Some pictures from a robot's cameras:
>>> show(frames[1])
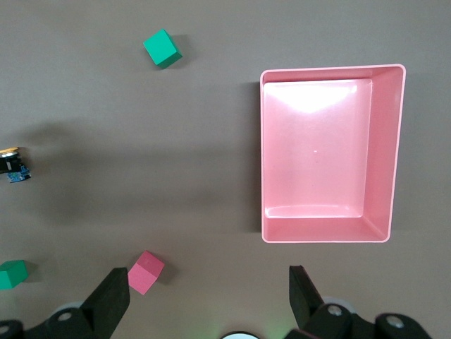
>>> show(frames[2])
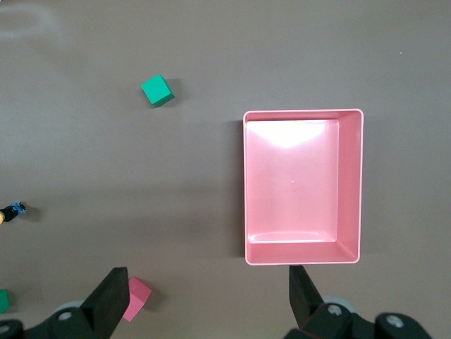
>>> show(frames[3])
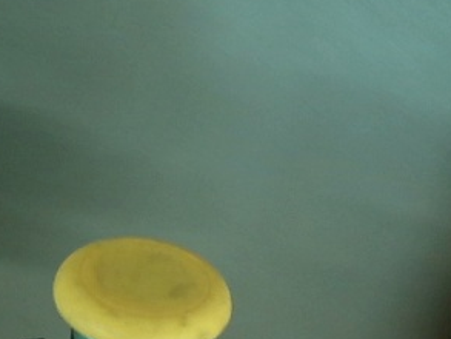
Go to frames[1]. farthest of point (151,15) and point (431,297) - point (431,297)
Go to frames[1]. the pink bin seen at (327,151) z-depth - 584 mm
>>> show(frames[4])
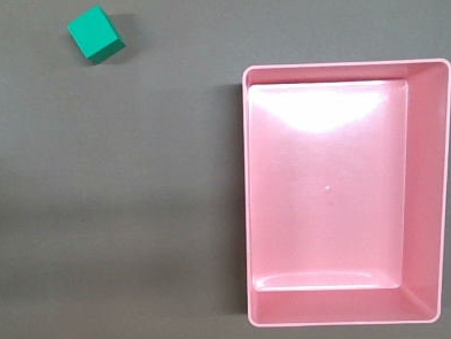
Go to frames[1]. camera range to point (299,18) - 531 mm
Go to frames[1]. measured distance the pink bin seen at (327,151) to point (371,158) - 88 mm
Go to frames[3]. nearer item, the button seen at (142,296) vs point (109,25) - the button seen at (142,296)
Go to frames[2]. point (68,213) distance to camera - 679 mm
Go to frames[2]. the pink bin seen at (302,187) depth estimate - 658 mm
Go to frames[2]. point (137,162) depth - 662 mm
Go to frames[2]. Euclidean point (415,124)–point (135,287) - 780 mm
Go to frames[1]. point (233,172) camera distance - 611 mm
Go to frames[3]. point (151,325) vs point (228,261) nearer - point (151,325)
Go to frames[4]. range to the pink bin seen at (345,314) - 575 mm
